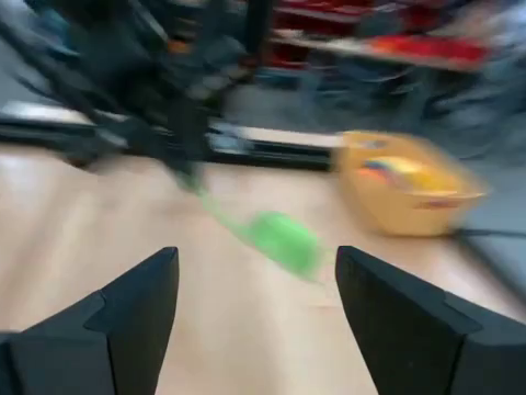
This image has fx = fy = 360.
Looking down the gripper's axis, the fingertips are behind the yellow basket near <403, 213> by 34 cm.
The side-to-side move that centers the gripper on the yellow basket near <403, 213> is 23 cm right.
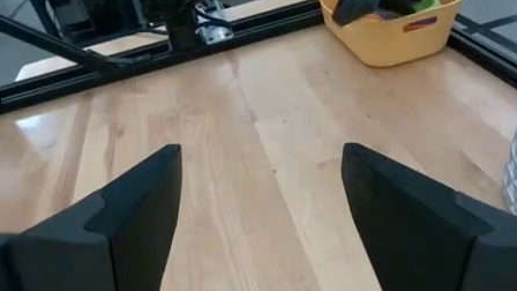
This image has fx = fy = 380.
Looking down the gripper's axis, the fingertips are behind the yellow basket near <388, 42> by 38 cm.
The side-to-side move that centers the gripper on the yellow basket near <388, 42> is 20 cm right.
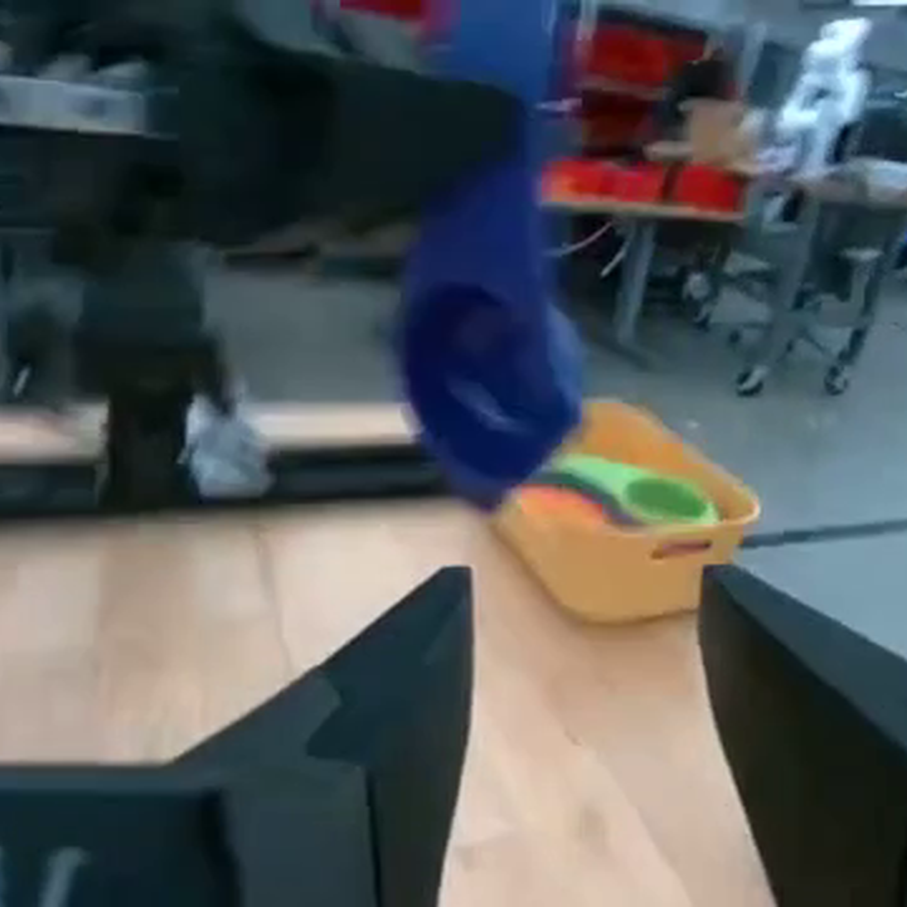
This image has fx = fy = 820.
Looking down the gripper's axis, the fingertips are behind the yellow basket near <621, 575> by 35 cm.
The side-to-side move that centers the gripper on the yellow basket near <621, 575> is 6 cm right.
